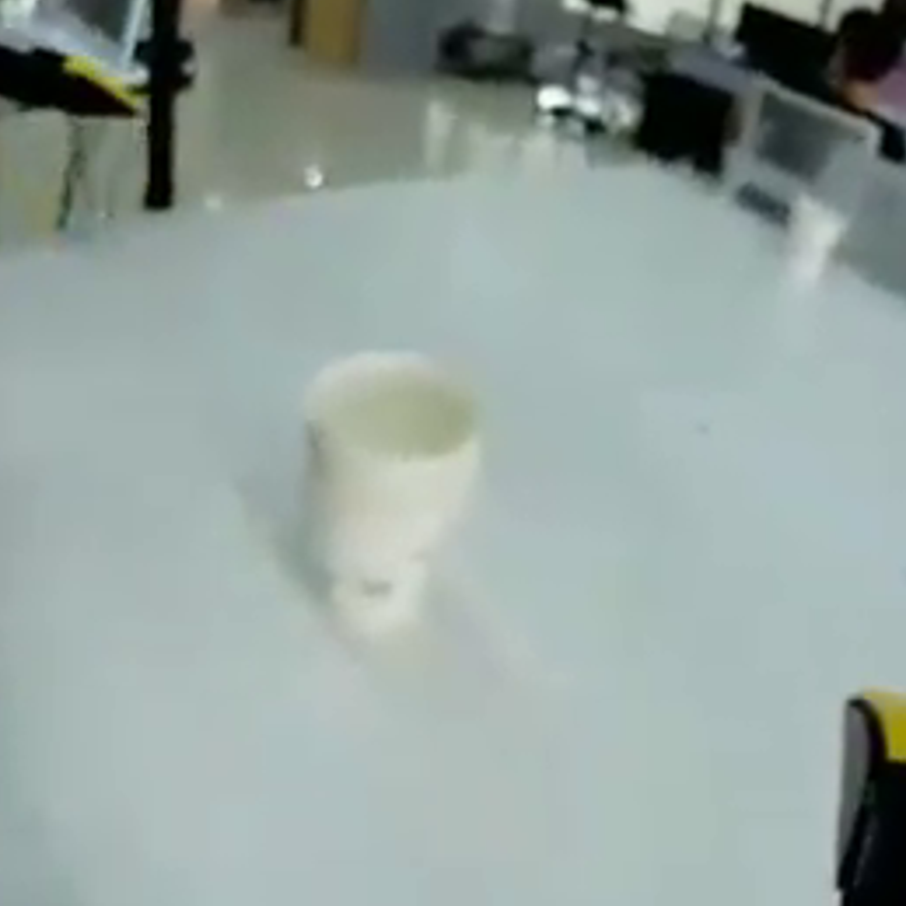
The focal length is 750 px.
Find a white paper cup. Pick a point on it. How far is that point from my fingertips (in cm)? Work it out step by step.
Where the fingertips would meet: pixel (464, 679), depth ≈ 12.8 cm
White paper cup: pixel (393, 529), depth ≈ 31.3 cm
Forward = object depth - fingertip depth = 31.3 - 12.8 = 18.5 cm
Right of the fingertips ≈ -1.5 cm
Down from the fingertips ≈ 1.0 cm
Straight-line distance = sqrt(forward^2 + right^2 + down^2) = sqrt(18.5^2 + (-1.5)^2 + 1.0^2) = 18.6 cm
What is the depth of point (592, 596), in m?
0.378
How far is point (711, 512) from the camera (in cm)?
44.8
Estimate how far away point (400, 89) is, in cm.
482.2
